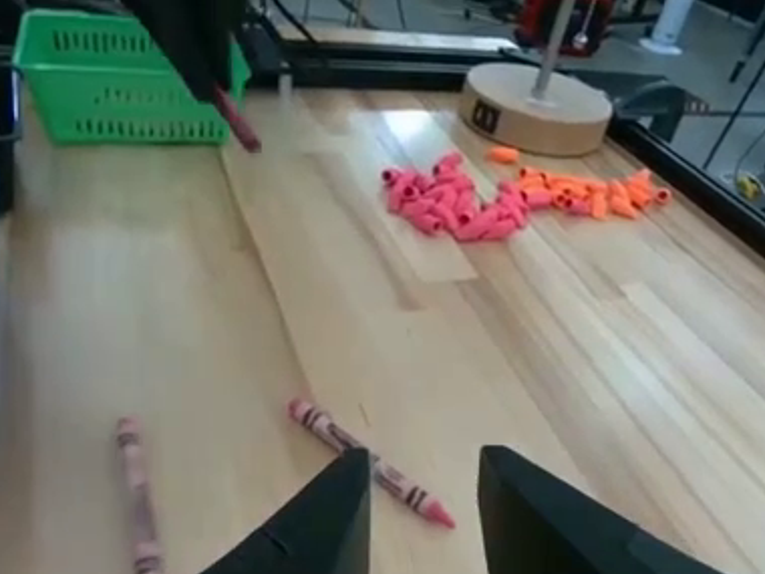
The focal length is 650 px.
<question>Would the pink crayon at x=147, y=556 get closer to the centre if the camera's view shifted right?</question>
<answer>no</answer>
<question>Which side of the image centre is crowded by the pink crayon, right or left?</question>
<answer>left</answer>
